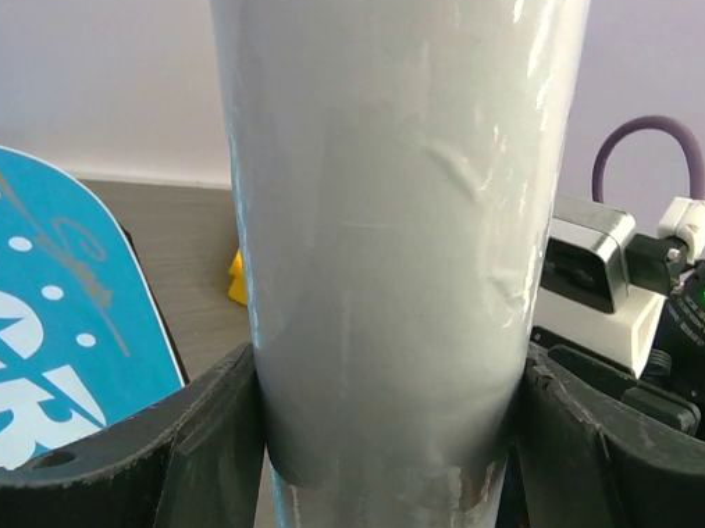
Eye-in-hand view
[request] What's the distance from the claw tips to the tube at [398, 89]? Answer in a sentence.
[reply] I'd put it at 3.5 inches.
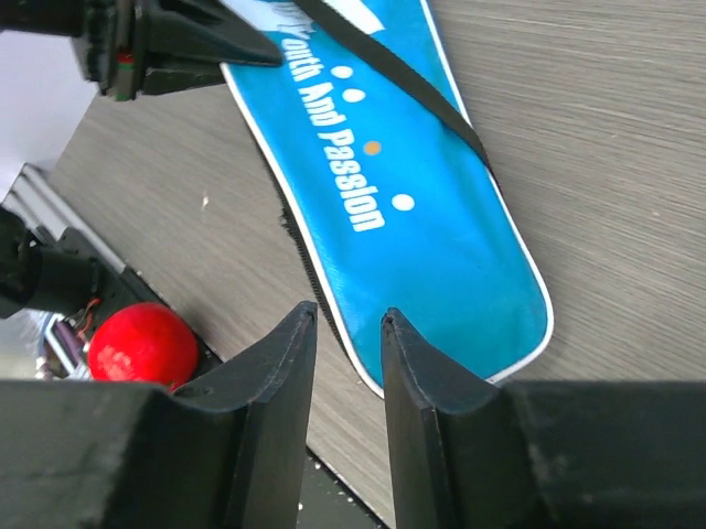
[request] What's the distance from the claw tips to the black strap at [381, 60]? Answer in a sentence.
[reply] I'd put it at 7.2 inches.
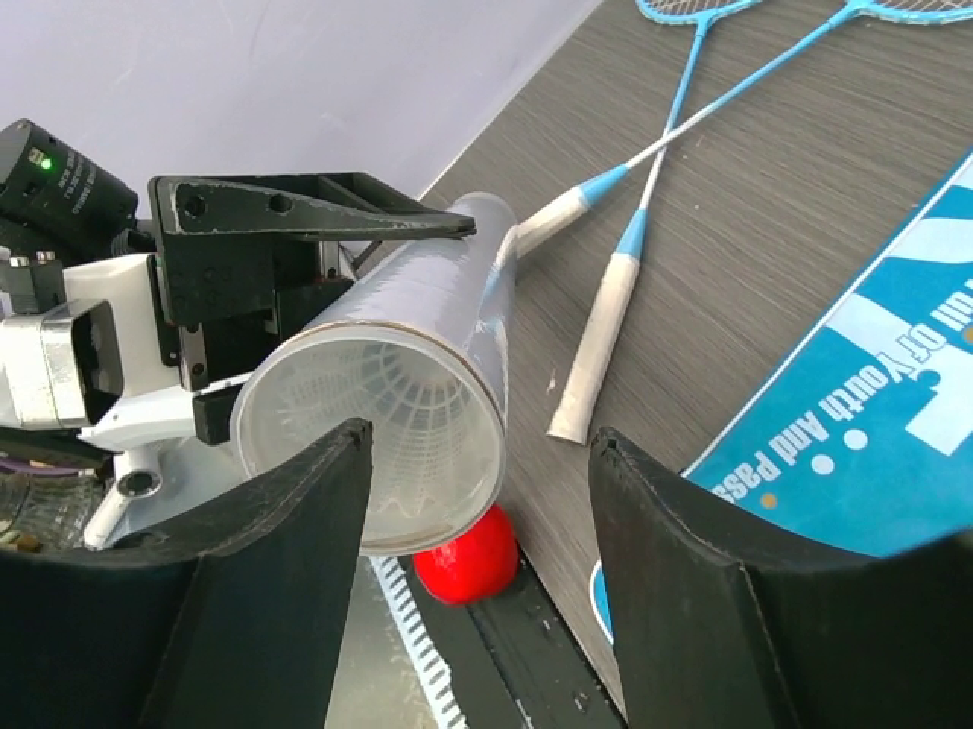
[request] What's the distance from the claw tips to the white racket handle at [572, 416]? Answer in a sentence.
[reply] I'd put it at 12.3 inches.
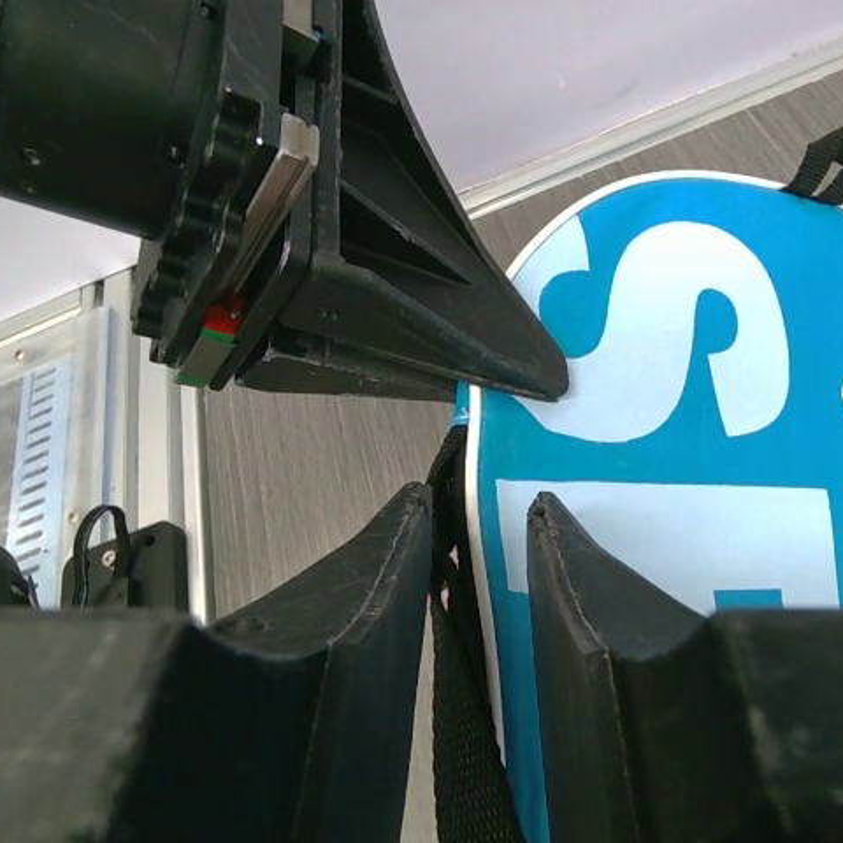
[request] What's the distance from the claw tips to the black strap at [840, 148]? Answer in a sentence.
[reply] I'd put it at 7.2 inches.
